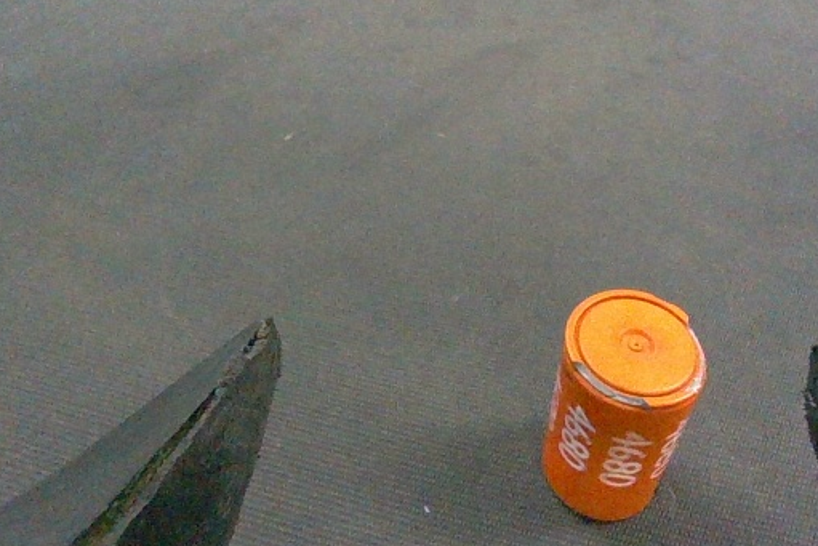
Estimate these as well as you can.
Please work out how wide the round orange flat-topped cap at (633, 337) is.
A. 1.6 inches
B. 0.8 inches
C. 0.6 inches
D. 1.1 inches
A
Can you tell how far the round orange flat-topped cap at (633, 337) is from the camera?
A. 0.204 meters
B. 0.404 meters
A
